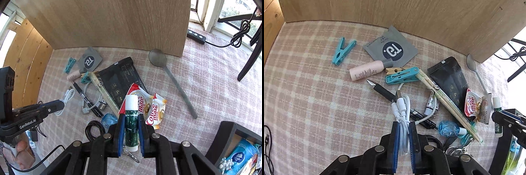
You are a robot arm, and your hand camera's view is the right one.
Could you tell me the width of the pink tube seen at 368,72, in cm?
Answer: 2.3
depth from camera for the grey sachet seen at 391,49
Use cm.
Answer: 21.9
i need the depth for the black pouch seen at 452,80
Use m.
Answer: 0.224
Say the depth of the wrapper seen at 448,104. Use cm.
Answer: 19.9
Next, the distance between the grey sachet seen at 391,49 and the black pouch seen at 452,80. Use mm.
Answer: 134
